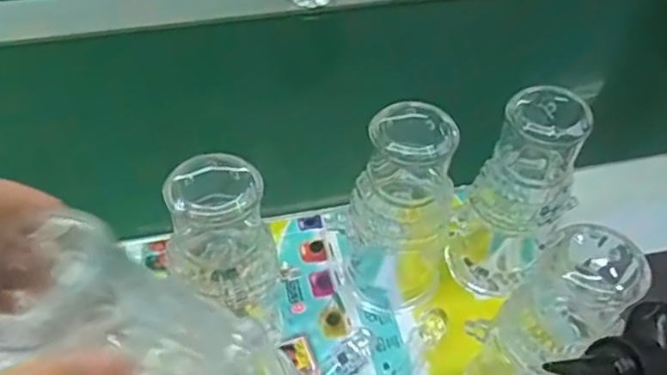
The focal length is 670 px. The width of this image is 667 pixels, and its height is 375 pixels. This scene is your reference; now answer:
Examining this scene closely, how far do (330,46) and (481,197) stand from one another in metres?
0.422

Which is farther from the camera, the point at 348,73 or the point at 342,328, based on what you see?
the point at 348,73

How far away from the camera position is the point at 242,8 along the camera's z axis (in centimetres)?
90.8

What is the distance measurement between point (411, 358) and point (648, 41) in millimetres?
738

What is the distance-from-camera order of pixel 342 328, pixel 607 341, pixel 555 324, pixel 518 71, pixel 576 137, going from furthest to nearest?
1. pixel 518 71
2. pixel 342 328
3. pixel 576 137
4. pixel 555 324
5. pixel 607 341

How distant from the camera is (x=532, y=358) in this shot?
1.288ft

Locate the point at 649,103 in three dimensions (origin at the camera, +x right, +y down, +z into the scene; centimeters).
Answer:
(50.0, -13.3, 105.7)

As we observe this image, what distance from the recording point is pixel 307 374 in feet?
1.607

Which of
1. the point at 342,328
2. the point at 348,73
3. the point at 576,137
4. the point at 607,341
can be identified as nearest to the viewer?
the point at 607,341

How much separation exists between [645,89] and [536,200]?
2.339 ft

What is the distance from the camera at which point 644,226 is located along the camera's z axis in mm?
770

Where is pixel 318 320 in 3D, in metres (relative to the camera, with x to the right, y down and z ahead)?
(-0.012, 0.104, 0.523)

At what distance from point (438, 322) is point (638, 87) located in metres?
0.729

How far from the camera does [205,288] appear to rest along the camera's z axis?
411 millimetres

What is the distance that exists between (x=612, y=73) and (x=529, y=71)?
149mm

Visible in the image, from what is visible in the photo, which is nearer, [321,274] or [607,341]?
[607,341]

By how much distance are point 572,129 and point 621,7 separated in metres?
0.672

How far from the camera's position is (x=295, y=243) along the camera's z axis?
56.7cm

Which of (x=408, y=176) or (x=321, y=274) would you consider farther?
(x=321, y=274)

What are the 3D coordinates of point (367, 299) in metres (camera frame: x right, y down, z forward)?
(0.027, 0.089, 0.533)

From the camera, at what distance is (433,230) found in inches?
18.69

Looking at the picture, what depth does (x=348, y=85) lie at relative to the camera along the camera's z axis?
0.859 metres

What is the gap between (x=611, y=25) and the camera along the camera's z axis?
3.405ft
